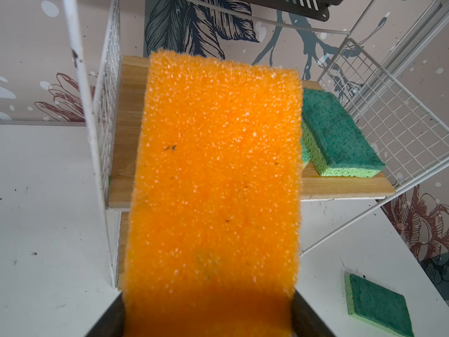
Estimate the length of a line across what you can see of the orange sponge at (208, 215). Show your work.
Real size ≈ 6.4 cm
Edges: (130, 209), (298, 223)
Size in pixels = √((298 − 130)² + (223 − 209)²) = 169 px
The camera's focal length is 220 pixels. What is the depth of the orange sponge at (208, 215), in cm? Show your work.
Depth = focal length × real size / size in pixels = 220 × 6.4 / 169 = 8.3 cm
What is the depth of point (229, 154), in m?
0.089
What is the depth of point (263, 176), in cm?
8.9
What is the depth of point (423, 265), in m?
0.582
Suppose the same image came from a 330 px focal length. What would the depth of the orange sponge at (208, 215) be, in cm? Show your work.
Depth = focal length × real size / size in pixels = 330 × 6.4 / 169 = 12.5 cm
